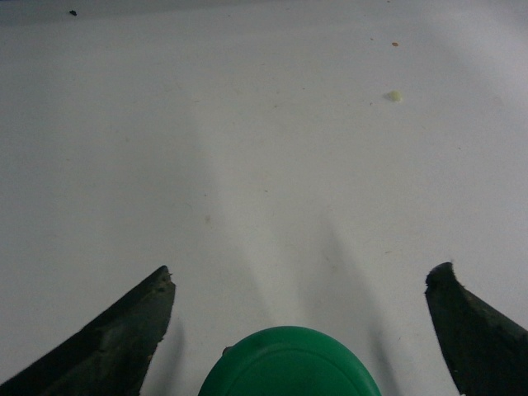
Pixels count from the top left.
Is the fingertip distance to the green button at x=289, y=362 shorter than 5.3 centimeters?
Yes
